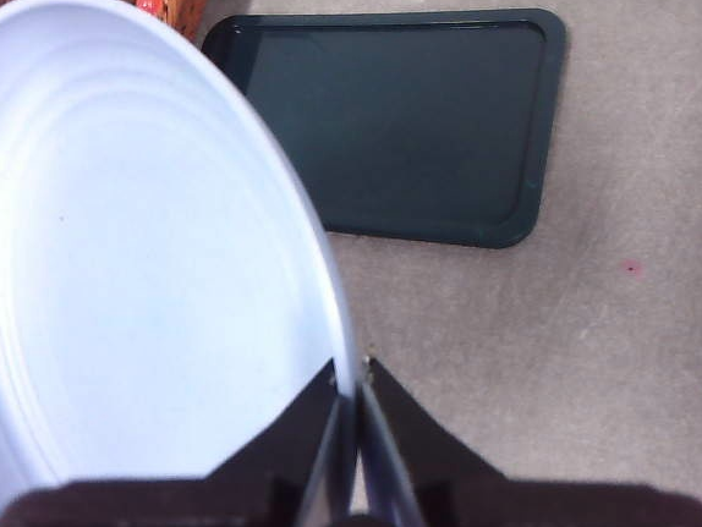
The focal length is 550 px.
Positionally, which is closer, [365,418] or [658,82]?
[365,418]

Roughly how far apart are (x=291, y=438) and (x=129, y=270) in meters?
0.112

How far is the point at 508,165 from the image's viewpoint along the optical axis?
1.099ft

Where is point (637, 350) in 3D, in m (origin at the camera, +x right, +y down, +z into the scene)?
(0.150, 0.046, 0.290)

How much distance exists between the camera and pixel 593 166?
0.324m

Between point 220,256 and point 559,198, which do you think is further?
point 559,198

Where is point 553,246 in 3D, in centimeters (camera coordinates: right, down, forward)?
(11.6, -1.0, 31.8)

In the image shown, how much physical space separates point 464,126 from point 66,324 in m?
0.256

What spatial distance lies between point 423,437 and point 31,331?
0.174 m

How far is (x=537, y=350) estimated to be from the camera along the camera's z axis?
30.3cm

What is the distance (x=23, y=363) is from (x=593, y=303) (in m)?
0.273

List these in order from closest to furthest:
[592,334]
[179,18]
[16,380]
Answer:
1. [16,380]
2. [592,334]
3. [179,18]

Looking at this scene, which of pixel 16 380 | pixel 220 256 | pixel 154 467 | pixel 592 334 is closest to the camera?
pixel 220 256

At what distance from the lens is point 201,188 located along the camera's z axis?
157mm

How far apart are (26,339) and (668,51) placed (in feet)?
1.212

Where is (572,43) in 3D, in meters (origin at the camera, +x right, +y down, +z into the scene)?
(0.140, -0.139, 0.351)

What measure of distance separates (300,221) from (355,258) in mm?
237

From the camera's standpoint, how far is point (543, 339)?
0.999 feet

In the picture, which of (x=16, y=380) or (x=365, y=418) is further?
(x=16, y=380)

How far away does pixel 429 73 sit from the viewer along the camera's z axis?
370mm

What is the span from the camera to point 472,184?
0.338 m

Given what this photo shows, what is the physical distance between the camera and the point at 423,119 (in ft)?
1.185

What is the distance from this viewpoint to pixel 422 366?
31.8 cm
